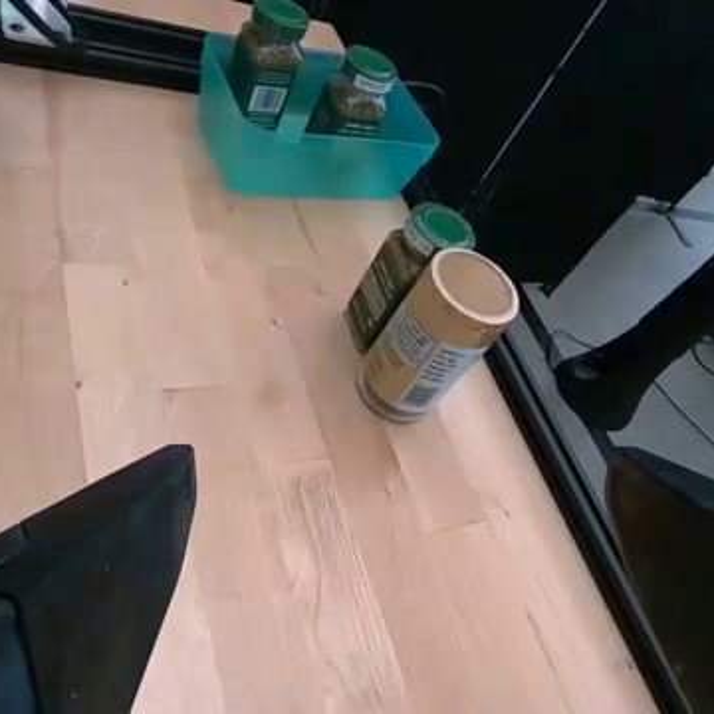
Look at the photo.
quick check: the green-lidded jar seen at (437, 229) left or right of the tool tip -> My answer: right.
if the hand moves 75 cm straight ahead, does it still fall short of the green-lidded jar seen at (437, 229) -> no
